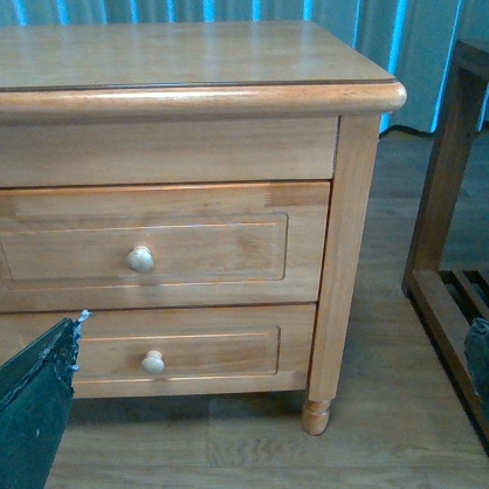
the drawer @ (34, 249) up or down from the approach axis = Down.
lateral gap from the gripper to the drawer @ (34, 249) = Left 199 millimeters.
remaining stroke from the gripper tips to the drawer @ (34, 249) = 315 millimeters.
